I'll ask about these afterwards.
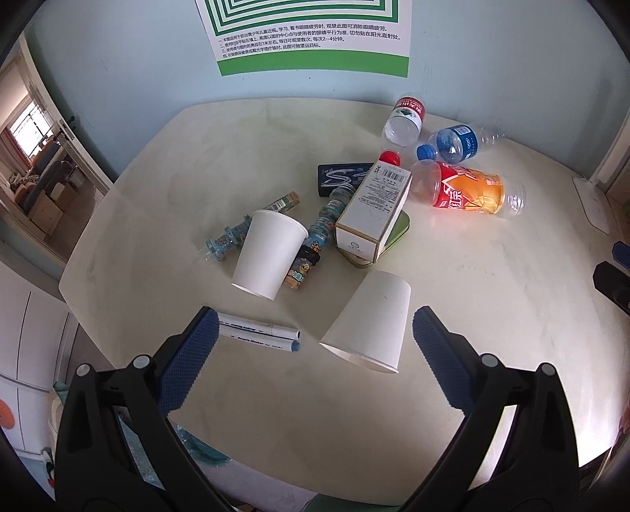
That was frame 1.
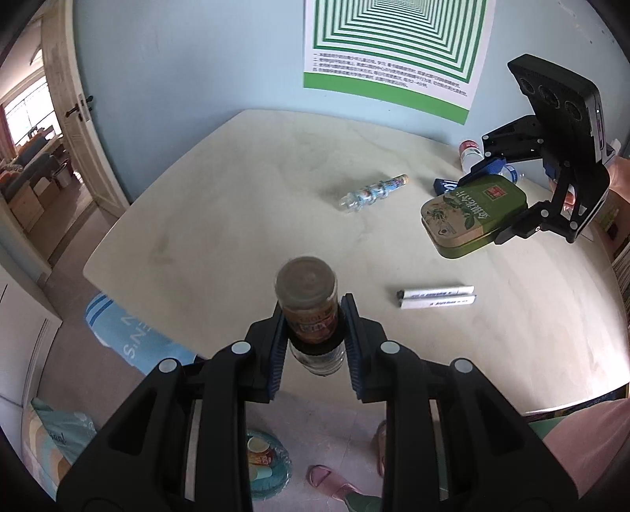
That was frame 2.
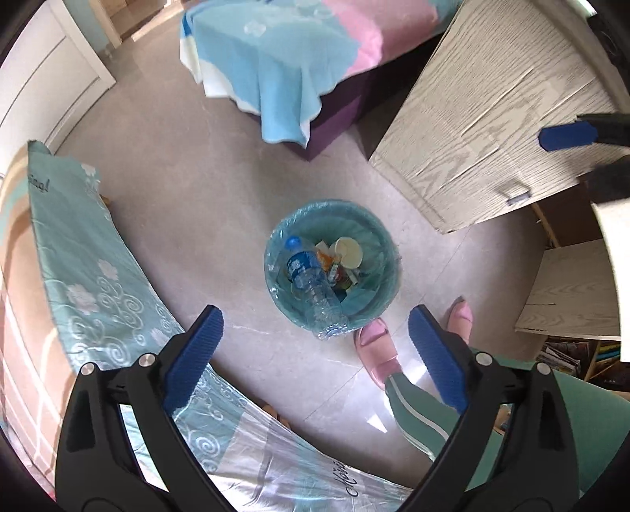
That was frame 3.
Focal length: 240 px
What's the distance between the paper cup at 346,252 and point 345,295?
10.9 cm

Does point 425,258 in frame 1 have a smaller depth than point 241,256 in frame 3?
yes

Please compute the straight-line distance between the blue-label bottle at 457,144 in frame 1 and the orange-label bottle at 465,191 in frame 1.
10.5 cm

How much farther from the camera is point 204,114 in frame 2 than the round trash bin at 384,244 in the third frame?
29.8 cm

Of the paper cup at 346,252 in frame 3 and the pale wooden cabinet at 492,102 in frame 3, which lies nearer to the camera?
the pale wooden cabinet

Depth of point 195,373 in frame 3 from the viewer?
8.1 cm

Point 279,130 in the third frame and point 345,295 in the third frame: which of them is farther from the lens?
point 345,295 in the third frame

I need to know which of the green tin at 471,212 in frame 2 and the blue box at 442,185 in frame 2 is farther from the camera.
the blue box

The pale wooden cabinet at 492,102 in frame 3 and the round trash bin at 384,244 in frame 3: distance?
34.7 cm

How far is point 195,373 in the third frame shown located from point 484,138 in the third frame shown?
53.1 cm

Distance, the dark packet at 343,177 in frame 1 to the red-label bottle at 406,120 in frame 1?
15.4 cm

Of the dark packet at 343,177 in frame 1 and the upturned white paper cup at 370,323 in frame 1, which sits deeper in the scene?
the dark packet

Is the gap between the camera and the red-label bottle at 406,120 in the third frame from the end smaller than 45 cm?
yes

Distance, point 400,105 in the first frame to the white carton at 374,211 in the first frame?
26.6 cm

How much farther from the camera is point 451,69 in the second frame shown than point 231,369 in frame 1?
19.4 cm

